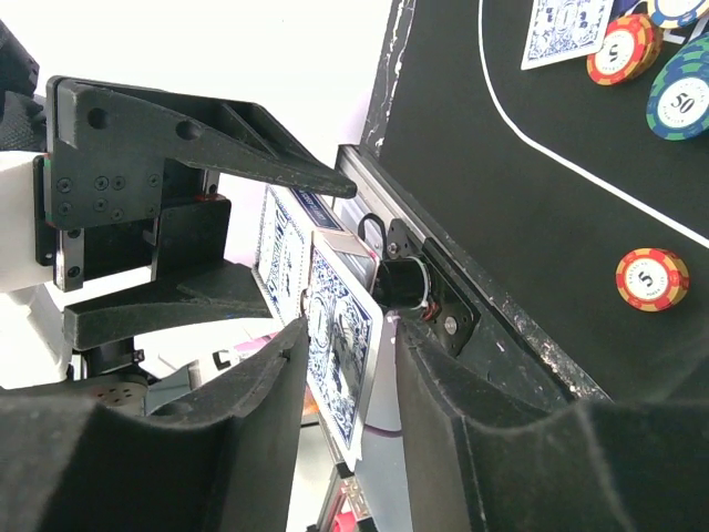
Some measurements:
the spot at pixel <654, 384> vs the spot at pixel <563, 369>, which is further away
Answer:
spot at pixel <563, 369>
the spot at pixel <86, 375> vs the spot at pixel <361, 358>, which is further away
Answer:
spot at pixel <86, 375>
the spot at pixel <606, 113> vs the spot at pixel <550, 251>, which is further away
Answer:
spot at pixel <550, 251>
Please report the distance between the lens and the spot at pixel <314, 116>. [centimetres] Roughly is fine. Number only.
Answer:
68
